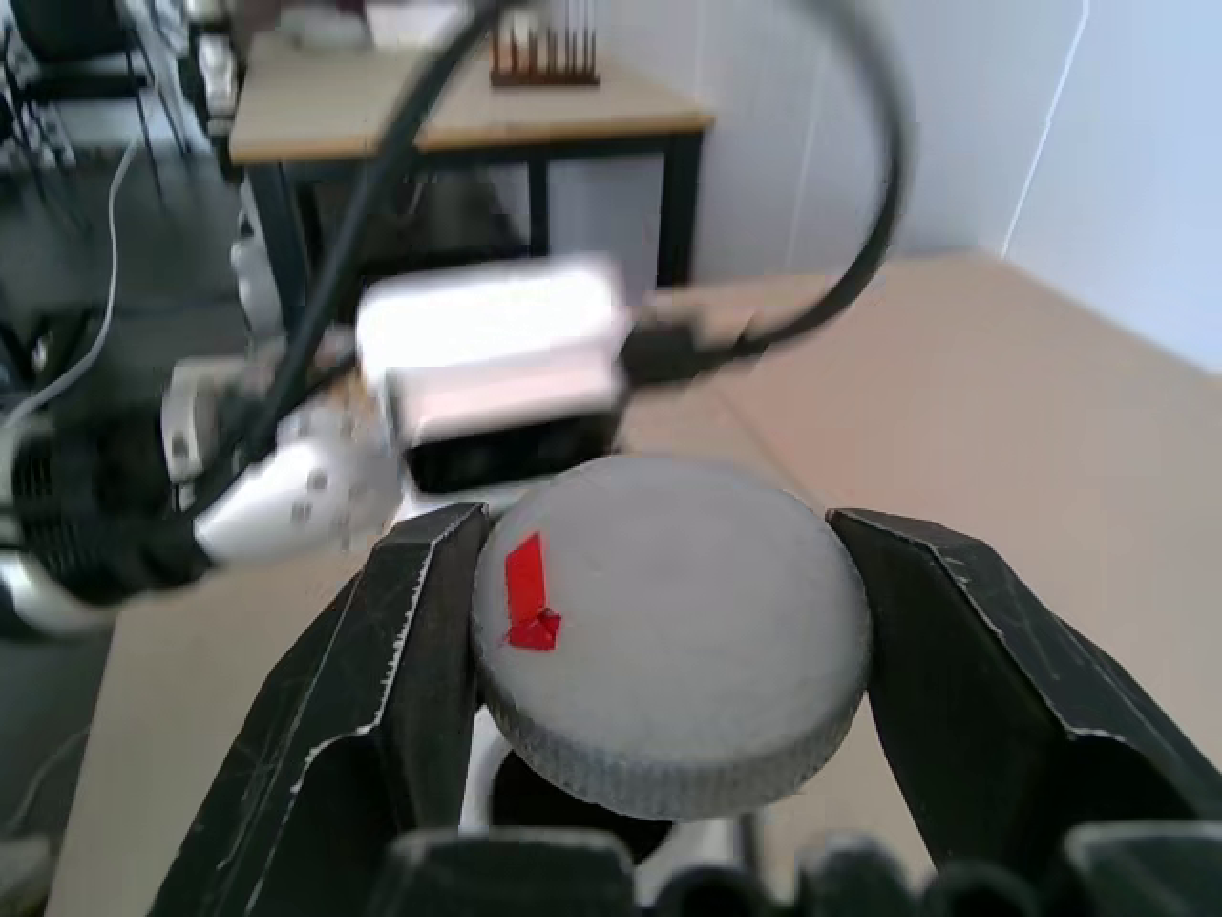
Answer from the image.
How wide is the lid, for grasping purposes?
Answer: Probably around 4.5 cm.
